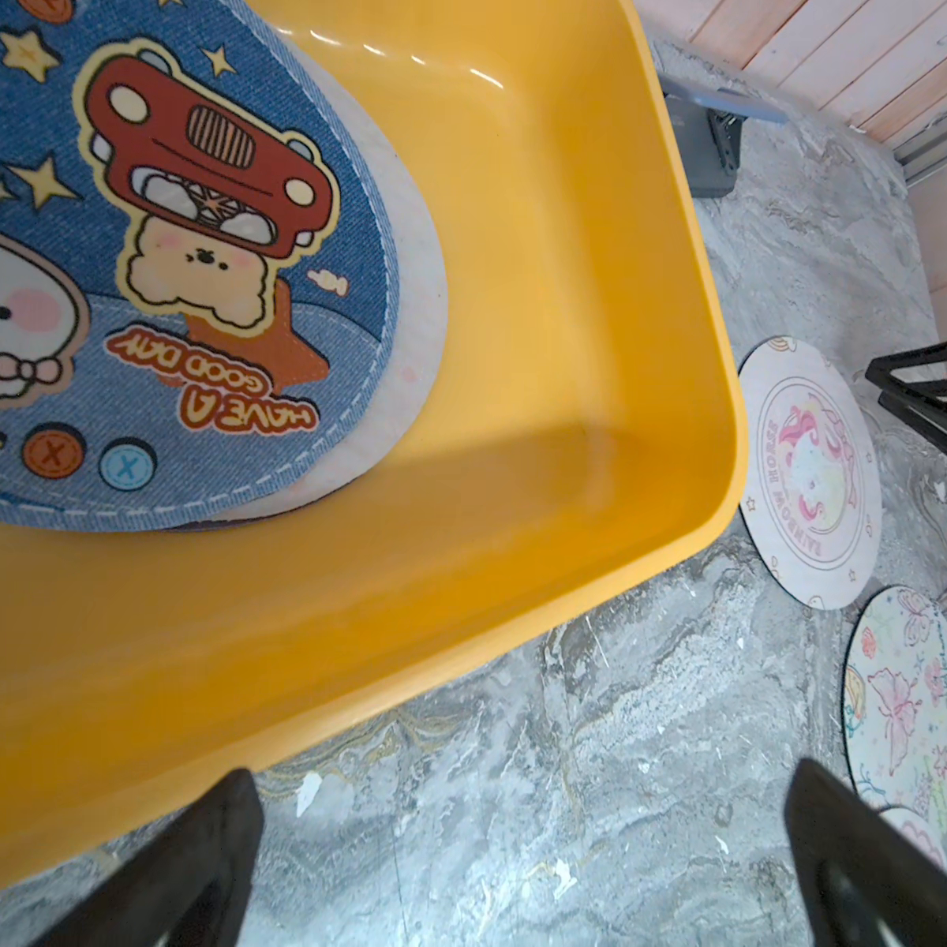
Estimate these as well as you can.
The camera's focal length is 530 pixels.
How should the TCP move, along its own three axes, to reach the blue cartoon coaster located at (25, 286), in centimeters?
Left by 13.9 cm; up by 6.7 cm; forward by 9.2 cm.
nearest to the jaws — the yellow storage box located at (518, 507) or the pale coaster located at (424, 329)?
The yellow storage box.
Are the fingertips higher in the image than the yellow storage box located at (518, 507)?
No.
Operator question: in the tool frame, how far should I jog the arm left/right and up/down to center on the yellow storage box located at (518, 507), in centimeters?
Left by 0.3 cm; down by 2.9 cm.
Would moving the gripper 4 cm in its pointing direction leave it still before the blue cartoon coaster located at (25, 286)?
Yes.
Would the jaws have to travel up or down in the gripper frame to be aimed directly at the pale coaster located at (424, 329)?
Up.
